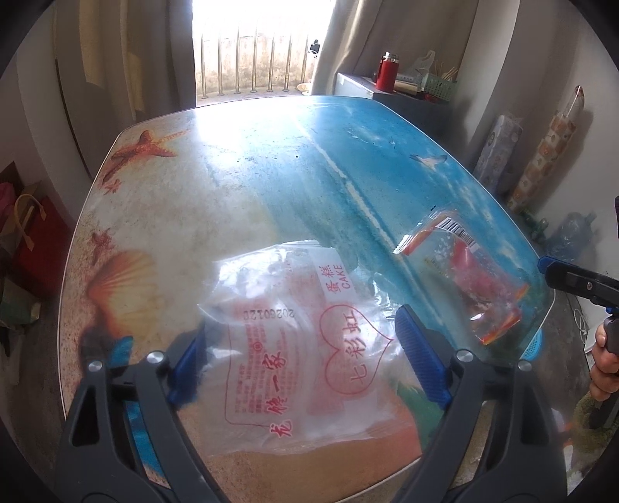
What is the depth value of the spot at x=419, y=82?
About 906 mm

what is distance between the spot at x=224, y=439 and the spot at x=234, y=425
About 15 mm

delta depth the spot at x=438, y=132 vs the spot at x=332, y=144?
About 747 mm

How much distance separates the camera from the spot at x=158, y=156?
About 261 mm

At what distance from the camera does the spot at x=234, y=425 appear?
About 103 mm

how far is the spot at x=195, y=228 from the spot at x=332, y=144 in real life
About 218 mm

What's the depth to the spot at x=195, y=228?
About 196 mm

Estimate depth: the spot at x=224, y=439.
About 99 mm

